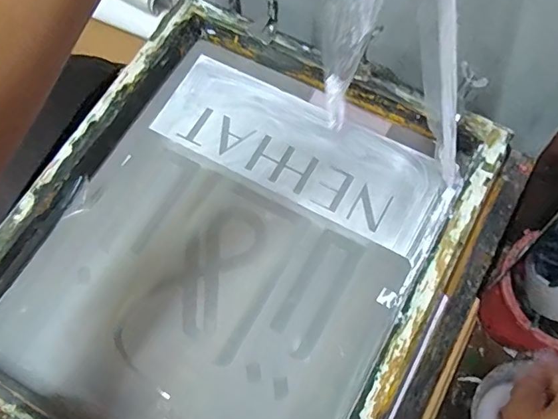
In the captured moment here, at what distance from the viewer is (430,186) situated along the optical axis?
0.569 meters

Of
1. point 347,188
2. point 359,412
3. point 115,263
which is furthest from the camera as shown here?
point 347,188

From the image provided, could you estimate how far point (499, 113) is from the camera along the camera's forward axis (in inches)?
27.74

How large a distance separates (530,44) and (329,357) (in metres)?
0.494

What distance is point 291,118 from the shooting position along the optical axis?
60.5cm

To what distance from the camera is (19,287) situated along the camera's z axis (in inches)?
19.56

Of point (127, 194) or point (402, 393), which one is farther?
point (127, 194)

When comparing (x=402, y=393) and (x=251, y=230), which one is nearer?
(x=402, y=393)

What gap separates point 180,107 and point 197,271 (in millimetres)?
232

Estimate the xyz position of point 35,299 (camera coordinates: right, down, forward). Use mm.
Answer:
(-280, 103, 489)

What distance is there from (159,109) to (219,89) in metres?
0.085

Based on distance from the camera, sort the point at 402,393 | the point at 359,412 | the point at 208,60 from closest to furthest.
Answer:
1. the point at 359,412
2. the point at 402,393
3. the point at 208,60

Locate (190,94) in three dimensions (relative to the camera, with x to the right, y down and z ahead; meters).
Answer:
(-0.121, -0.150, 0.621)

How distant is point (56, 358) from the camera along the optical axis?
0.460 meters

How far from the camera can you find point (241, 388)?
1.506 ft

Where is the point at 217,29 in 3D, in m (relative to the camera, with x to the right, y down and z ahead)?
(-0.083, -0.232, 0.622)

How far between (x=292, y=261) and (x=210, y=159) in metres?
0.170

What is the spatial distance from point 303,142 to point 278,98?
0.240 feet

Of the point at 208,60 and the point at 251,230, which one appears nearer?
the point at 251,230

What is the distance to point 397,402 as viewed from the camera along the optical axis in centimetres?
45.9

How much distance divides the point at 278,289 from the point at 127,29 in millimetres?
658

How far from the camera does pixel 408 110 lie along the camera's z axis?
0.579 m

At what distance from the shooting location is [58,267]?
0.508 meters
